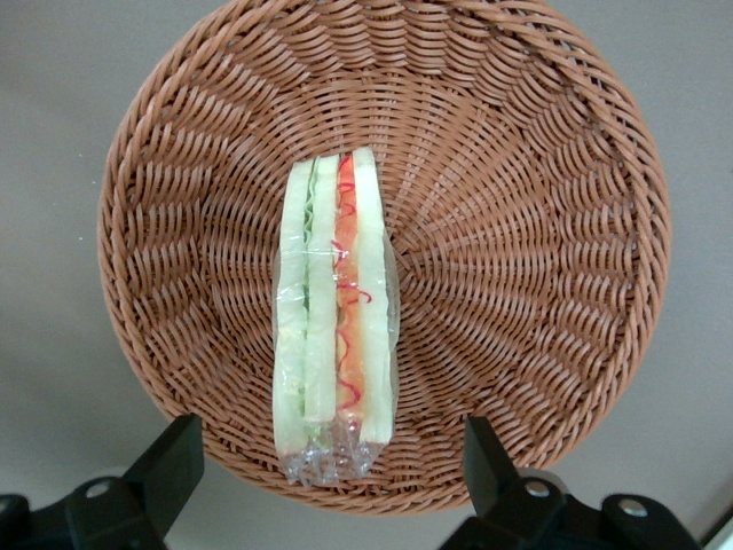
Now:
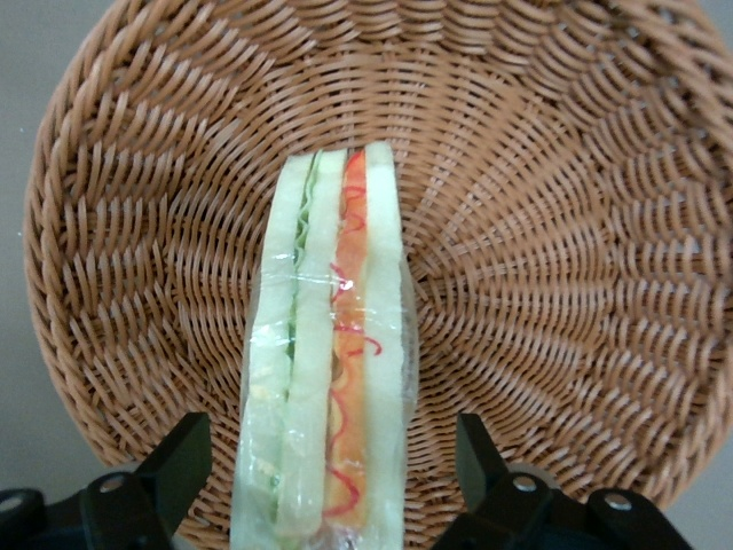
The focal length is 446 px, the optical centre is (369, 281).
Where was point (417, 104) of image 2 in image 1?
[391, 116]
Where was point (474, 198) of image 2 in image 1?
[440, 186]
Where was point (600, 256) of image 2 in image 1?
[545, 226]
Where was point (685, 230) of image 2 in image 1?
[601, 201]
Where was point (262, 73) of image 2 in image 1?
[270, 99]
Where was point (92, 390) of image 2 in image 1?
[152, 354]
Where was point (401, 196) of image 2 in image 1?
[383, 188]
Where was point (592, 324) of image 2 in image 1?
[543, 281]
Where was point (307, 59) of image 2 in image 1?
[304, 86]
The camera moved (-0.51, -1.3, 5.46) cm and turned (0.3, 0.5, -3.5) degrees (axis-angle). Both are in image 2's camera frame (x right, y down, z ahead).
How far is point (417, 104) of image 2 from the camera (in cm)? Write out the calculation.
Match in image 1: (391, 116)
Lens distortion: small
Corrected for the turn = (391, 116) rotated by (-0.3, -0.5, 3.5) degrees = (397, 120)
Parallax in x = 397 − 417 = -20 px
Pixels from centre = 397 − 369 = 28 px
Depth = (focal length × move right − pixels from centre × move ahead) / parallax = (446 × (-0.51) − 28 × 5.46) / (-20) = (-227.46 − 152.88) / (-20) = -380.34 / (-20) = 19.0 cm
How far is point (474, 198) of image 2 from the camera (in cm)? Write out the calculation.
Match in image 1: (440, 186)
Lens distortion: small
Corrected for the turn = (440, 186) rotated by (-0.3, -0.5, 3.5) degrees = (442, 193)
Parallax in x = 442 − 474 = -32 px
Pixels from centre = 442 − 369 = 73 px
Depth = (focal length × move right − pixels from centre × move ahead) / parallax = (446 × (-0.51) − 73 × 5.46) / (-32) = (-227.46 − 398.58) / (-32) = -626.04 / (-32) = 19.6 cm
